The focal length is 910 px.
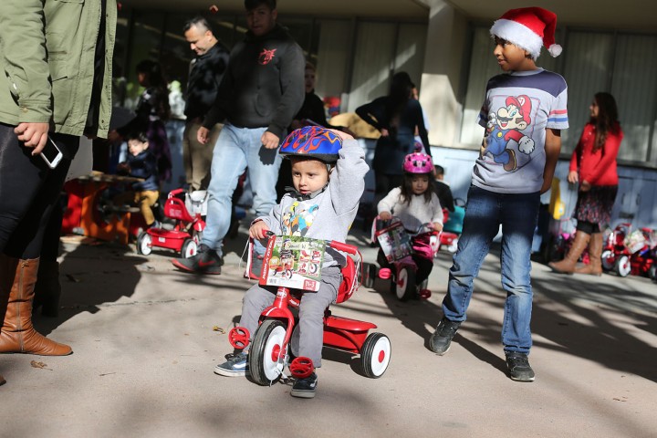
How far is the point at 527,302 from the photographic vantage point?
521 centimetres

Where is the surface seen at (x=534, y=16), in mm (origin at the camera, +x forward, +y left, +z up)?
(5301, -1193, 1172)

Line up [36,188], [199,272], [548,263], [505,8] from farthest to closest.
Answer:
[505,8] → [548,263] → [199,272] → [36,188]

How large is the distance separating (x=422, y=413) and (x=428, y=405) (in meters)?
0.16

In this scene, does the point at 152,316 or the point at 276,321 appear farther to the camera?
the point at 152,316

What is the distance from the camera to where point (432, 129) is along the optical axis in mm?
16109

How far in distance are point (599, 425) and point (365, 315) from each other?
2560mm

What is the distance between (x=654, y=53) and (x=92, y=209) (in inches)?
415

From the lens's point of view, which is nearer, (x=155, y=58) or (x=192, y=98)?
(x=192, y=98)

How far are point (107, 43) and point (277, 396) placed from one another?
189cm

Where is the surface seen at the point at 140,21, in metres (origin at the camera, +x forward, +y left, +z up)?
(20.59, 4.22, 4.45)

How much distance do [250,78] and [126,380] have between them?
3.87 meters

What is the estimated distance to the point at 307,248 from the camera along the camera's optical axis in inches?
179

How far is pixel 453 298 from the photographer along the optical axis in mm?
5504

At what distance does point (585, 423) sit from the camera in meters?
4.29

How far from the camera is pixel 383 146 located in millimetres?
11445

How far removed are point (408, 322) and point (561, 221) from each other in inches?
283

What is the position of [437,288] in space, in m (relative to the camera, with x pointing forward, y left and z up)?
(8.47, -1.01, -0.65)

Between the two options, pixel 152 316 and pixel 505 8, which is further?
pixel 505 8

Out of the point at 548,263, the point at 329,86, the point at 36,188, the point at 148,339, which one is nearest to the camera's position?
the point at 36,188

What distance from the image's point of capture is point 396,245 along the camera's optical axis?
7.82m

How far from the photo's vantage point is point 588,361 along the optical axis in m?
5.78

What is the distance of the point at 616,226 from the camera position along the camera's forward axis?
42.2 feet
